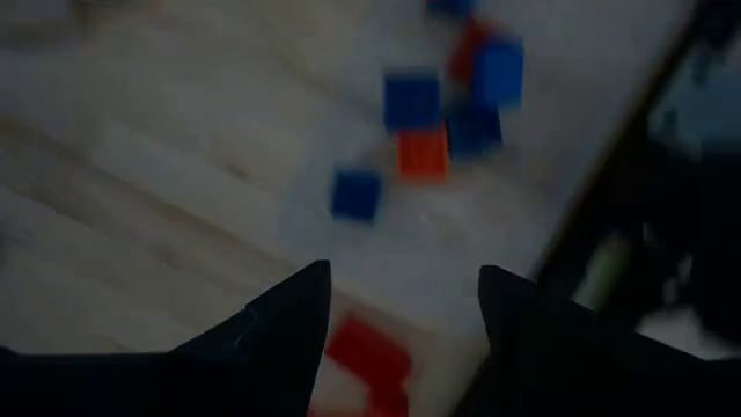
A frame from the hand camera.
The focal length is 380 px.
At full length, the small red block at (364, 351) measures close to 64mm.
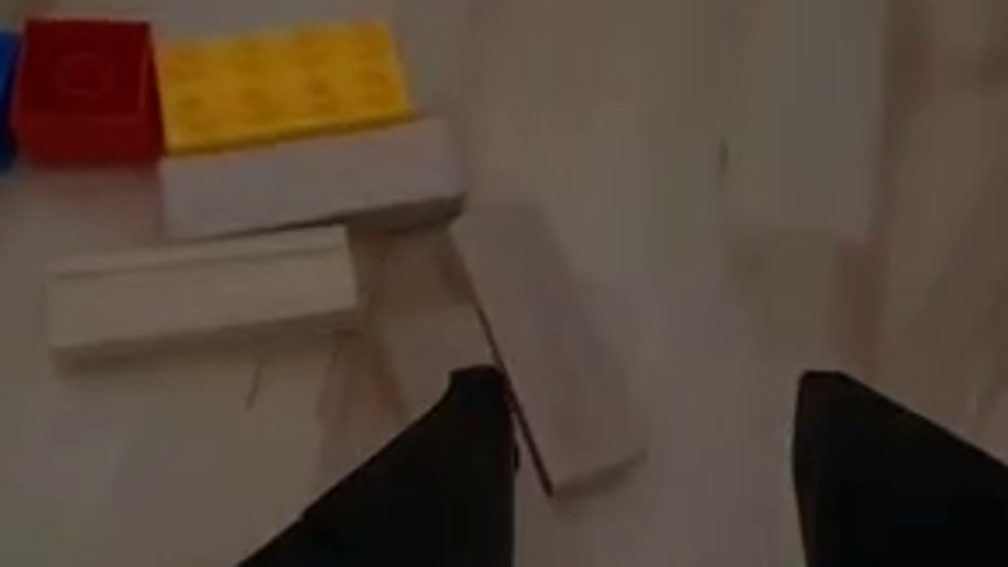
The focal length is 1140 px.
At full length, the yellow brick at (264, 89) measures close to 62mm.
